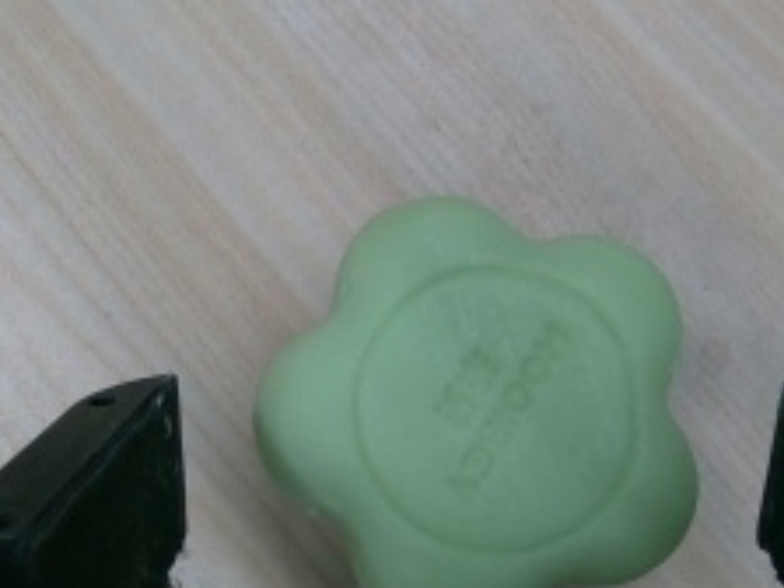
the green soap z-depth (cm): 10.2
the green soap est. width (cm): 6.1
